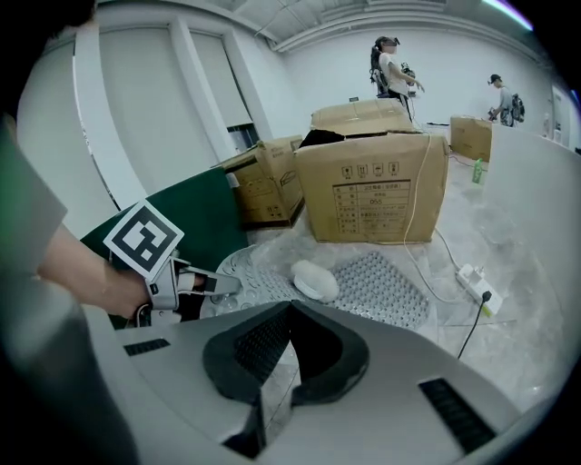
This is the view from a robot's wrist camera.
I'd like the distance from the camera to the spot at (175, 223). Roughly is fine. 15 inches
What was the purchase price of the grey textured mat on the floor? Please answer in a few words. The photo cannot show that.
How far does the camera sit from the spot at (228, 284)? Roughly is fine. 7 inches
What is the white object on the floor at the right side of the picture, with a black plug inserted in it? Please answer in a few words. A power strip
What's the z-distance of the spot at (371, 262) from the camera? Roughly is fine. 20 inches
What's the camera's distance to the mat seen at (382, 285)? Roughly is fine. 17 inches
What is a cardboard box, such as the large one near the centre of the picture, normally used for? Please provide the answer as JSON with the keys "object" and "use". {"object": "cardboard box", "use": "packing, storing and transporting goods"}
